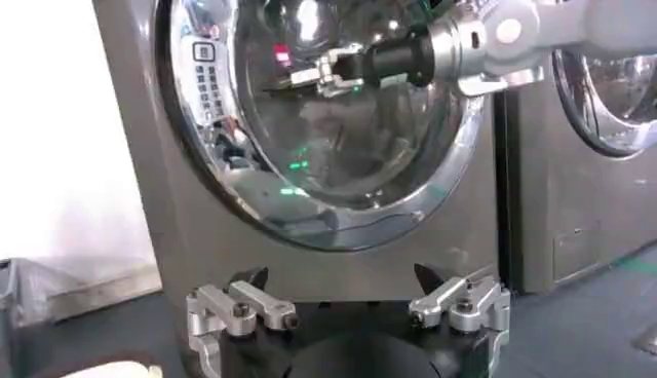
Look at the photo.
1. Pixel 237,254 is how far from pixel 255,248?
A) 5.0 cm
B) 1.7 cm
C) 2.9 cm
C)
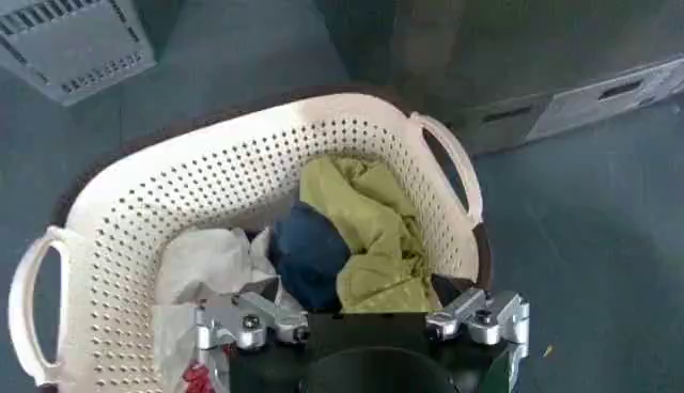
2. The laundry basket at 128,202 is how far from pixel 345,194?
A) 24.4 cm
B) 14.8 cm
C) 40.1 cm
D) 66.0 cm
A)
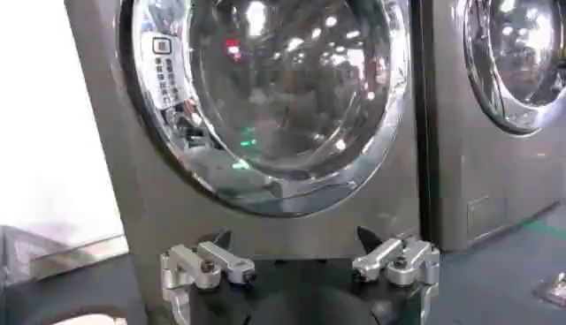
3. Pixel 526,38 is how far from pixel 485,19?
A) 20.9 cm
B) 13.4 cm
A)
